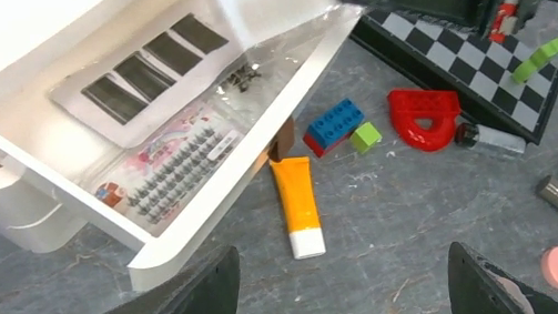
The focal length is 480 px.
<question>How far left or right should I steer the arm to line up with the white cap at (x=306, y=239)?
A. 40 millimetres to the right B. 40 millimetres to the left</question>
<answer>B</answer>
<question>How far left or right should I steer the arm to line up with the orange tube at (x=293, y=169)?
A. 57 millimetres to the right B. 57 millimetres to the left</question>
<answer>B</answer>
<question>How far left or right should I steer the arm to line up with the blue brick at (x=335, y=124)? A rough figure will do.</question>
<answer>10 millimetres to the left.</answer>
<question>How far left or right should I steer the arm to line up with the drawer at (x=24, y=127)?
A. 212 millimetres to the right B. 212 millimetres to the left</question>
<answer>B</answer>
